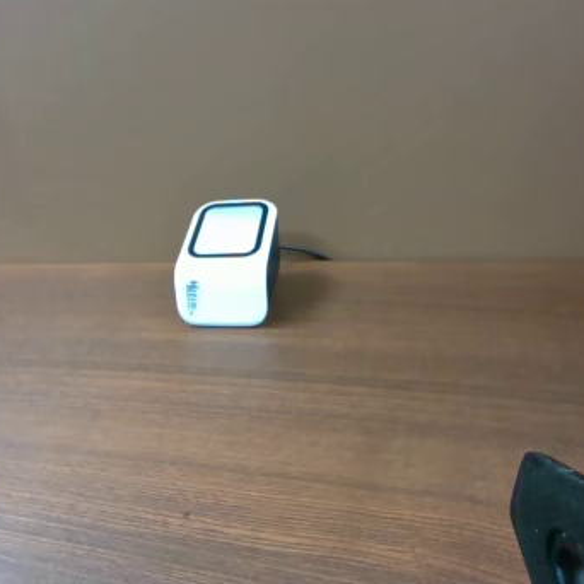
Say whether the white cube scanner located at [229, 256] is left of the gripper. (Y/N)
Y
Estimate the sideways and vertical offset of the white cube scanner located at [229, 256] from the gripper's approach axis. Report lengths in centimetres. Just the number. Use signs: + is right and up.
-1.8, -12.8
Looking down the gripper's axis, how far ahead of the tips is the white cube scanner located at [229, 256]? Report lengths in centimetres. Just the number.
40.5
